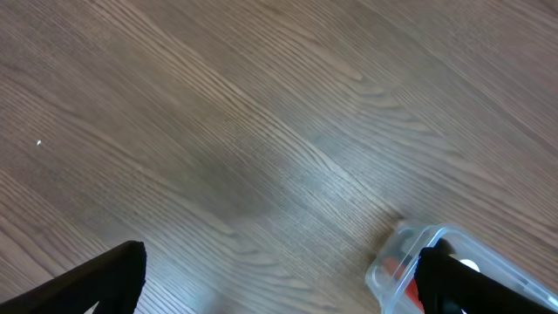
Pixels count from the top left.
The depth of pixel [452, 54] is 410 mm.
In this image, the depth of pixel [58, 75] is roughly 384 mm.
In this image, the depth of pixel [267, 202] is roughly 395 mm.
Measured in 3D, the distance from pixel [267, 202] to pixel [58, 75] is 335 mm.
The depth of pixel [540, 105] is 414 mm.
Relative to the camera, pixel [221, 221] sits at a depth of 391 mm.
